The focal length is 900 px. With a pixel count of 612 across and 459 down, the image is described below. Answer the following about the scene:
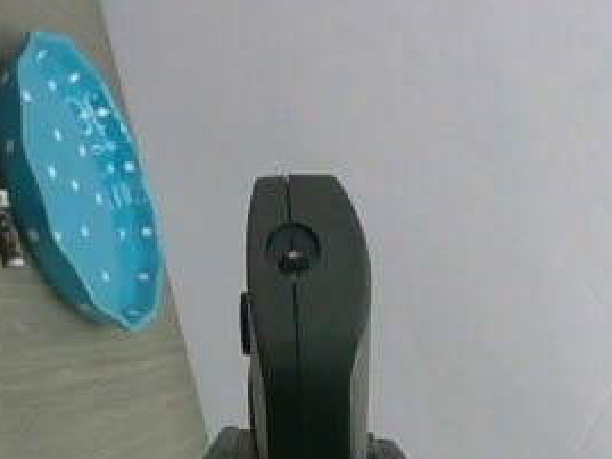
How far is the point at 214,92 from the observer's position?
81.6cm

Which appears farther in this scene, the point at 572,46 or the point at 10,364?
the point at 572,46

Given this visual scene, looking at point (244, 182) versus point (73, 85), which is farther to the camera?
point (244, 182)

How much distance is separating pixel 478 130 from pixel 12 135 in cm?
41.9

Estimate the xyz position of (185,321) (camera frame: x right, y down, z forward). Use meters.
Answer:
(-0.106, 0.082, 0.789)

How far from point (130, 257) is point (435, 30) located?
1.118 ft

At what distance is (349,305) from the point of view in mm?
93

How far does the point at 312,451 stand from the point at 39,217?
433mm

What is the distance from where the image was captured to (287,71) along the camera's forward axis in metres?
0.811

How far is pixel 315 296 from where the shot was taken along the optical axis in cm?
9.3

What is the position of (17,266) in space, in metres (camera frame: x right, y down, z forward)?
(-0.159, 0.021, 0.498)

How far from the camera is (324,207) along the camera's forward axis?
0.330 ft

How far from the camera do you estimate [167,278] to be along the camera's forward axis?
0.770 meters

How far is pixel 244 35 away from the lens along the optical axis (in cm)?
82.0

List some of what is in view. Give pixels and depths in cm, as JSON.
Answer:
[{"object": "remote control", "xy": [310, 330], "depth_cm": 9.1}]

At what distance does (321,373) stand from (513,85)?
728 millimetres

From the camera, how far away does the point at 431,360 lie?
2.502 feet
